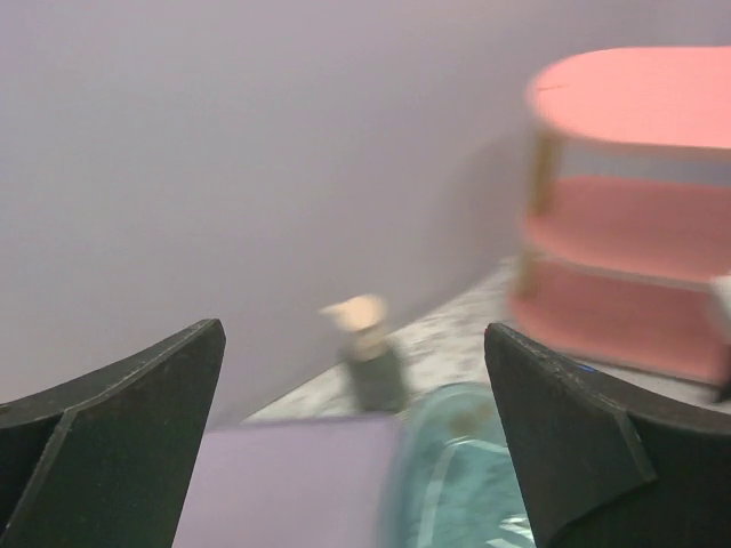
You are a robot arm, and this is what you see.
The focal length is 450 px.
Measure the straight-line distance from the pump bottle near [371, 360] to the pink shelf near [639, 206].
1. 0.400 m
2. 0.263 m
1.
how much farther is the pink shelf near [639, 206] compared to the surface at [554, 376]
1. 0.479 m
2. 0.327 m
1.
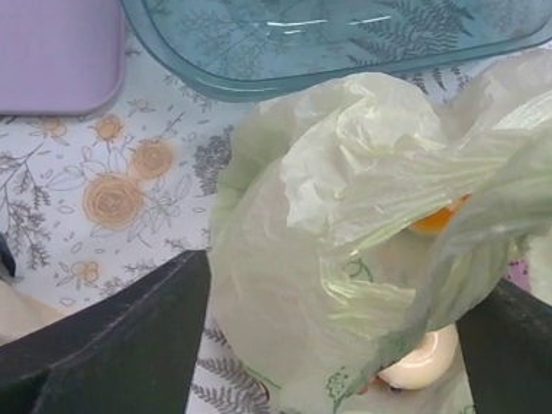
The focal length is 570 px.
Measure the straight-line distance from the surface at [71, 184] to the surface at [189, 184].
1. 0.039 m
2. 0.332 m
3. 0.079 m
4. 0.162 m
3.
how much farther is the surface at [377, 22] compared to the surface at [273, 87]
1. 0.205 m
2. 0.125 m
2.
